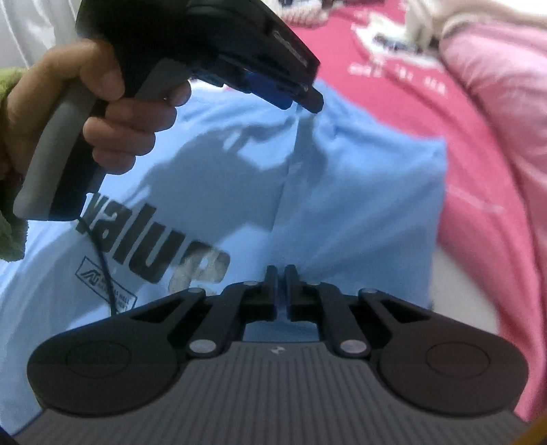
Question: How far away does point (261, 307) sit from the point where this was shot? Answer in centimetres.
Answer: Around 8.8 centimetres.

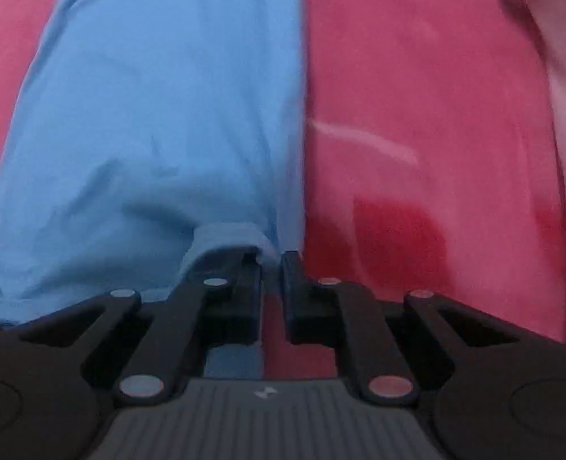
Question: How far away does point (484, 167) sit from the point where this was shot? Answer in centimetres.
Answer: Around 21.7 centimetres.

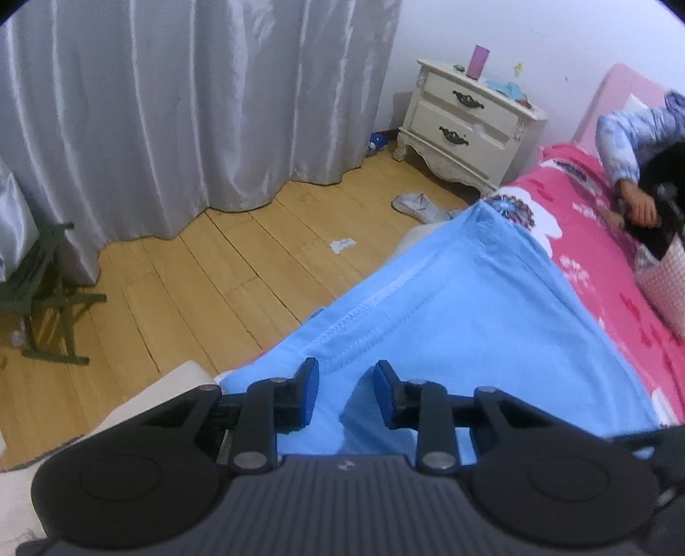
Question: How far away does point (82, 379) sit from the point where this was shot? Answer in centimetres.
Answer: Around 63.7 centimetres.

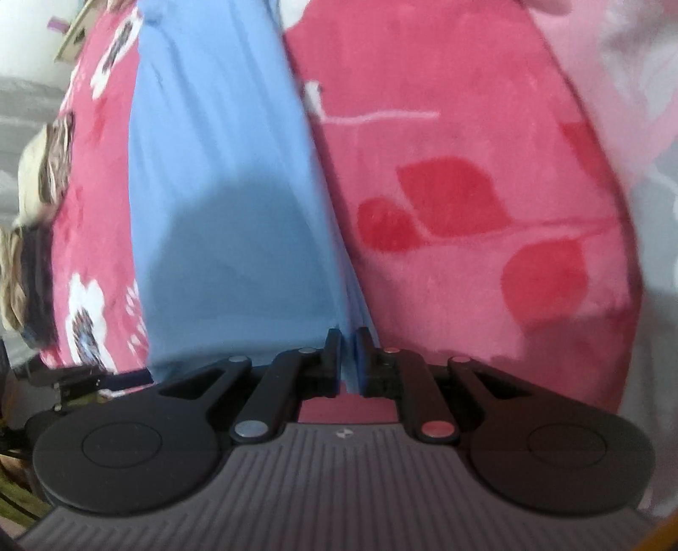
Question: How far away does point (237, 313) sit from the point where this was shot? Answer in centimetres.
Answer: Around 19.4 centimetres.

